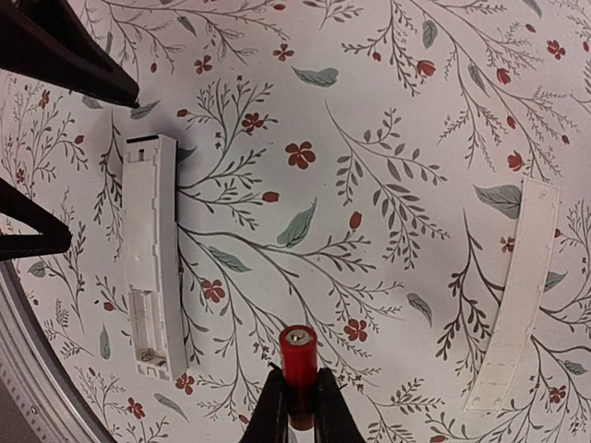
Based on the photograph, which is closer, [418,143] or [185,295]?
[418,143]

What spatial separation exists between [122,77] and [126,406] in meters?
0.237

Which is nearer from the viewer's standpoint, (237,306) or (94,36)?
(237,306)

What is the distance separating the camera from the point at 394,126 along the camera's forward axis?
16.7 centimetres

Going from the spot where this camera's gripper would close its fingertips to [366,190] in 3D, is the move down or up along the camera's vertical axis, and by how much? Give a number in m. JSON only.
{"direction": "up", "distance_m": 0.068}

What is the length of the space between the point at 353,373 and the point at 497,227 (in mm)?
120

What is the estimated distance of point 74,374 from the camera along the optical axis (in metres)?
0.207

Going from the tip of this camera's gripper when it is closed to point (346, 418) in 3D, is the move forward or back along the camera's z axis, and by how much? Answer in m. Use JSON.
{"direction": "back", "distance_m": 0.030}

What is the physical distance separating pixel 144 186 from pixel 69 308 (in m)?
0.141

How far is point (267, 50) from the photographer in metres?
0.179

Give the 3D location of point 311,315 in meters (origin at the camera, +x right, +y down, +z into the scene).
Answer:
(0.008, 0.055, 0.174)

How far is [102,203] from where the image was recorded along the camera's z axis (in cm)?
19.9

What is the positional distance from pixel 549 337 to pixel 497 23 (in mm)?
210

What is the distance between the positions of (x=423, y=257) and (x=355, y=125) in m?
0.083

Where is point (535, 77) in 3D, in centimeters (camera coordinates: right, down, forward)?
(15.5, -9.2, 15.0)

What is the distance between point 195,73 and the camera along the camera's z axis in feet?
0.615

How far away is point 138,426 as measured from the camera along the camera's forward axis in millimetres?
195

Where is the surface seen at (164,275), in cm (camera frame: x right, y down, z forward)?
(-7.6, 3.2, 16.9)

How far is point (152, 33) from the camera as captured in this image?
19.5 centimetres

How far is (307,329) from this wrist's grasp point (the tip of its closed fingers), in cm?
2.5

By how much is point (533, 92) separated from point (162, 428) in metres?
0.354

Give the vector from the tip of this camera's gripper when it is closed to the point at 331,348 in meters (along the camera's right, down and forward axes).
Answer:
(0.018, 0.022, 0.078)

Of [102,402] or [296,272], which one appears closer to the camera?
[296,272]

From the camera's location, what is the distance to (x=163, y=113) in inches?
7.51

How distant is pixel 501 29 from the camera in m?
0.153
